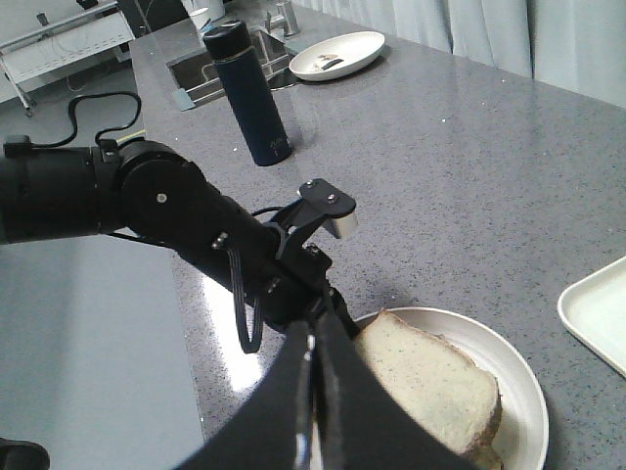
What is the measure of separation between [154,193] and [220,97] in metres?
0.945

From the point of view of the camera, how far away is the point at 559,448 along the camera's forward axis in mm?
335

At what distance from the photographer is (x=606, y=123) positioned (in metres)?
0.621

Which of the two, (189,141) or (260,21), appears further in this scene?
(260,21)

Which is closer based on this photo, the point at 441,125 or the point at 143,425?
the point at 441,125

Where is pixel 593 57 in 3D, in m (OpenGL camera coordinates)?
(0.382, 0.224, -0.655)

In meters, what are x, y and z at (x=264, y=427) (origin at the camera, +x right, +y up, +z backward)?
(-0.007, -0.029, -0.070)

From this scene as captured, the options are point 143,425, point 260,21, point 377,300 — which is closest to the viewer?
point 377,300

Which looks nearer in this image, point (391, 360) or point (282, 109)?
point (391, 360)

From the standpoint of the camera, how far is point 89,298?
2186mm

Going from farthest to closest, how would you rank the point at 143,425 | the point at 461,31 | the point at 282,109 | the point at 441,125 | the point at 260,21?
1. the point at 260,21
2. the point at 143,425
3. the point at 282,109
4. the point at 461,31
5. the point at 441,125

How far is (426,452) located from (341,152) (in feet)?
2.387

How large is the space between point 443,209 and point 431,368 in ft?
0.896

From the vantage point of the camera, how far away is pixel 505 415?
360mm

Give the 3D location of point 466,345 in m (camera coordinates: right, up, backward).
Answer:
(0.131, -0.102, -0.407)

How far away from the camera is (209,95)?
1.221 meters

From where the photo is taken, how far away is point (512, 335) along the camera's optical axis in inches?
16.36

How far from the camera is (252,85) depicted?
2.382 ft

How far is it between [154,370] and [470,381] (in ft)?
5.171

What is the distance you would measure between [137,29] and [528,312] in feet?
7.265

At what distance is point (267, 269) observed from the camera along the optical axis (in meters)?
0.351

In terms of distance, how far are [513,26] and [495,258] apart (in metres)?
0.462

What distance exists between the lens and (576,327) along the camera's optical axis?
0.399 metres
